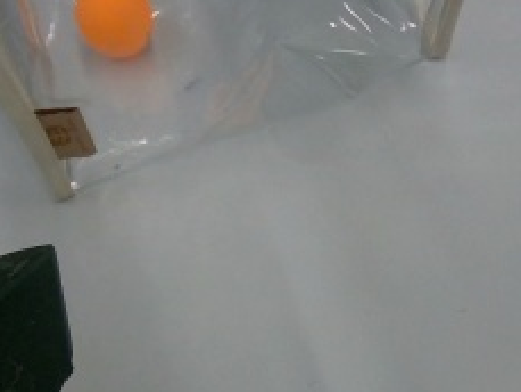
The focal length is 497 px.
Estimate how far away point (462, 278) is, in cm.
24.1
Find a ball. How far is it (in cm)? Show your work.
Location: (114, 23)
Opposite edges: (78, 28), (151, 28)
Size in the image = 151 − 78 = 73 px
True size ≈ 3.9 cm
Depth = focal length × true size ÷ size in the image = 497 × 3.9 ÷ 73 = 26.6 cm
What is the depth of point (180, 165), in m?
0.26
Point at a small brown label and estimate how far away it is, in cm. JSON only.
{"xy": [60, 131], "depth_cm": 21.2}
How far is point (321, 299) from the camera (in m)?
0.24
